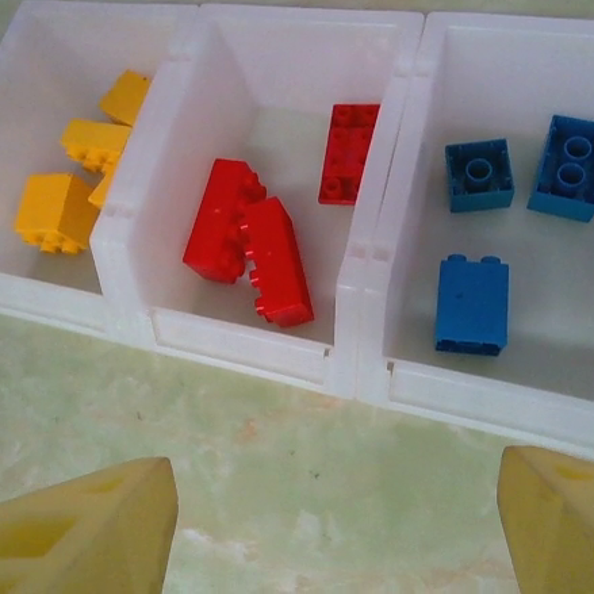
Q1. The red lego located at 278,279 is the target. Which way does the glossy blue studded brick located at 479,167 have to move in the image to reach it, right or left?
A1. left

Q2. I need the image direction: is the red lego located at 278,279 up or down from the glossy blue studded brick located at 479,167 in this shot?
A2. down

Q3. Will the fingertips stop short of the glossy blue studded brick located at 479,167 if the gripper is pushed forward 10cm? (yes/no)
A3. yes

